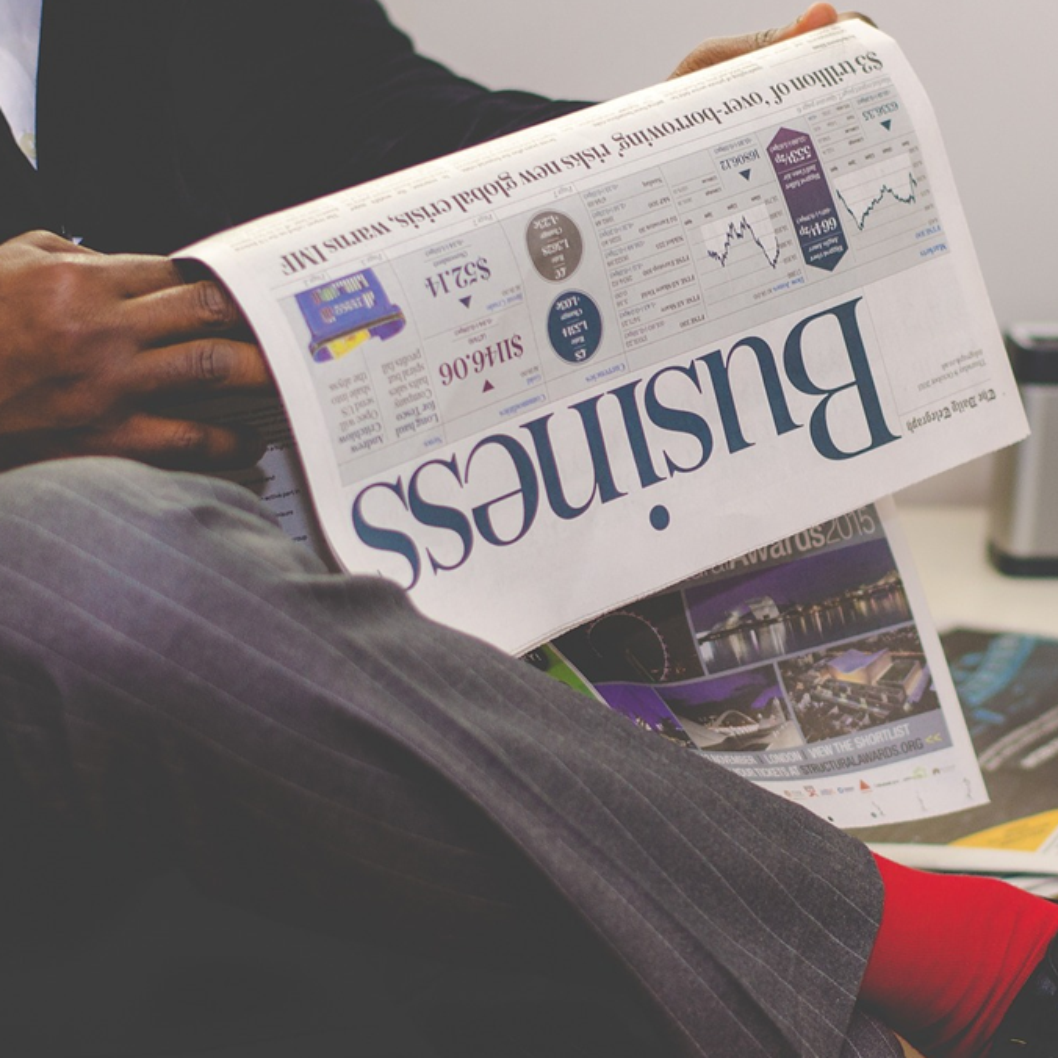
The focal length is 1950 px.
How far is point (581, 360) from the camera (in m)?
1.00
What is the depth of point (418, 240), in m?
0.98
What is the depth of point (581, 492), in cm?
99.2
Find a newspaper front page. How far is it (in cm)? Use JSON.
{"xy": [634, 335], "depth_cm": 100.5}
